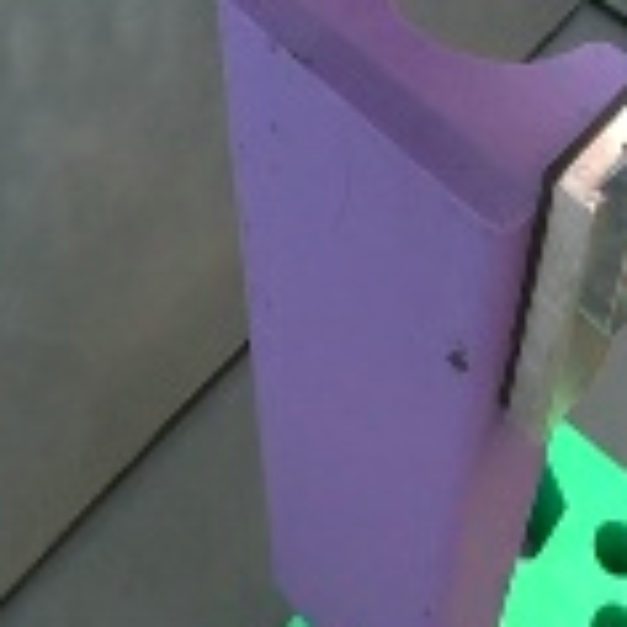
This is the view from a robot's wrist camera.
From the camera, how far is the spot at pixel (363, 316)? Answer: approximately 146 mm
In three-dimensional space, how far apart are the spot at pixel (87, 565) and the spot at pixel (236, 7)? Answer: approximately 344 mm
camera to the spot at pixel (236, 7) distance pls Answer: approximately 137 mm
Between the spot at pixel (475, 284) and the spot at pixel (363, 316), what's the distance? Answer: approximately 31 mm
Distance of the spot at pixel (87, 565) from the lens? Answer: approximately 435 mm
